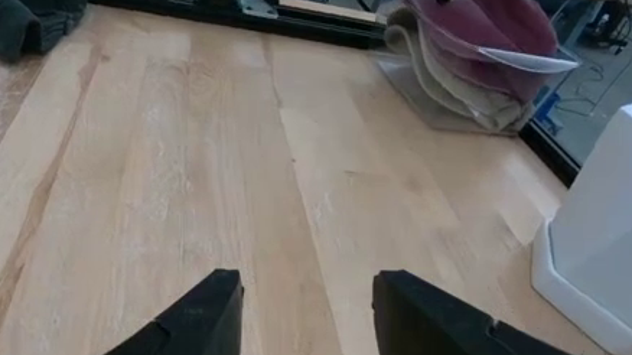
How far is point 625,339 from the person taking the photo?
327 millimetres

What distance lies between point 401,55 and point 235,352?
0.588 meters

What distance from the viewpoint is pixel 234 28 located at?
0.649 meters

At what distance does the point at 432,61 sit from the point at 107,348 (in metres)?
0.453

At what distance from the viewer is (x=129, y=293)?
0.261m

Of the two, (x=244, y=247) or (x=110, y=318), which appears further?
(x=244, y=247)

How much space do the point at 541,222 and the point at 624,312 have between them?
13.6 cm

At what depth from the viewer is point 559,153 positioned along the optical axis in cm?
54.9

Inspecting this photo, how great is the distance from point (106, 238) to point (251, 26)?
1.454 ft

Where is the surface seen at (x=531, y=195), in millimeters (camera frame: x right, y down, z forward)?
(214, 19, 494)

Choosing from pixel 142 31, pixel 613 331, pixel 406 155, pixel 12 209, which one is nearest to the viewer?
pixel 12 209

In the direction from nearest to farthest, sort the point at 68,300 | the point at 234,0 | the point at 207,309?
the point at 207,309
the point at 68,300
the point at 234,0

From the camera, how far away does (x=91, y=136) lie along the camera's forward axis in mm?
369

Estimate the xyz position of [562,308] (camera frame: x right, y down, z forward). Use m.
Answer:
(0.178, 0.096, 0.356)

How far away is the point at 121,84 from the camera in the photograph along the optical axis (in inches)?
17.68

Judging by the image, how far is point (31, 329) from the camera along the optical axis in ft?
0.739

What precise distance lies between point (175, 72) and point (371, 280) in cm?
31.6

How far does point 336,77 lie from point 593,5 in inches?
114.84

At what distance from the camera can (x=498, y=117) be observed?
0.574m

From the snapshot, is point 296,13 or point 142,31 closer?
point 142,31

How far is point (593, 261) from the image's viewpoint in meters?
0.334

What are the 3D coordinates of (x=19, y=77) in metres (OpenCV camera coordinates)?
(-0.275, -0.094, 0.408)

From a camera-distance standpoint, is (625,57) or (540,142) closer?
(540,142)
